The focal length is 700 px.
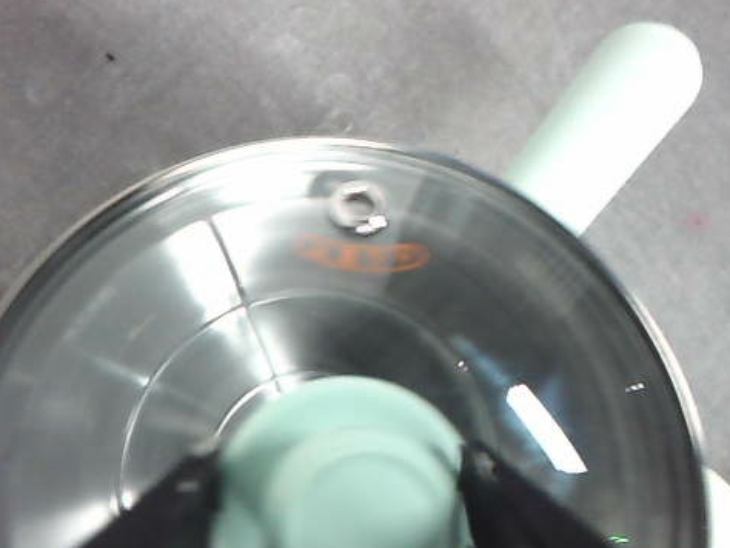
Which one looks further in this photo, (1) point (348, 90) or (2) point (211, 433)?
(1) point (348, 90)

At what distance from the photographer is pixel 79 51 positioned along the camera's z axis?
0.992 ft

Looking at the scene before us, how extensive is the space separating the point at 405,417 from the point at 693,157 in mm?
265

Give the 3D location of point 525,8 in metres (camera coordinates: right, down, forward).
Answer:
(0.075, -0.125, 0.337)

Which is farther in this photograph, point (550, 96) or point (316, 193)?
point (550, 96)

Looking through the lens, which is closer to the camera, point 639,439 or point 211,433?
point 639,439

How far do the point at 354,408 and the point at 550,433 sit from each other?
0.224 feet

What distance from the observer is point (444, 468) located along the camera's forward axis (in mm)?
116

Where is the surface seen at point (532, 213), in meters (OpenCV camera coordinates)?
(0.037, -0.014, 0.159)

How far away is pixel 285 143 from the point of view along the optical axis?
14.9 centimetres

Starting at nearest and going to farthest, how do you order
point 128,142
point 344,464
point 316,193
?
point 344,464 < point 316,193 < point 128,142

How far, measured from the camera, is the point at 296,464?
11.1cm

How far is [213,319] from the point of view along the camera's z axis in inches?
6.71

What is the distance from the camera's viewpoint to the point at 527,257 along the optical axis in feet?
0.533

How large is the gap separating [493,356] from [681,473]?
48 millimetres

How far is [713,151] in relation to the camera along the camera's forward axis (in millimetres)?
336

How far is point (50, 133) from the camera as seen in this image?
0.963 feet

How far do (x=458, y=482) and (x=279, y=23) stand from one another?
0.255 meters

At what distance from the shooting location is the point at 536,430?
6.82 inches

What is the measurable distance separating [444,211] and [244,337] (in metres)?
0.059

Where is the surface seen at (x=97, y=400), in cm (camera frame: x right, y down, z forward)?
(-6.1, 2.9, 15.7)

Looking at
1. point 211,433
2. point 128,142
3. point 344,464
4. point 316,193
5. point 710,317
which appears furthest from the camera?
point 710,317

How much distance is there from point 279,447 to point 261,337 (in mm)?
63
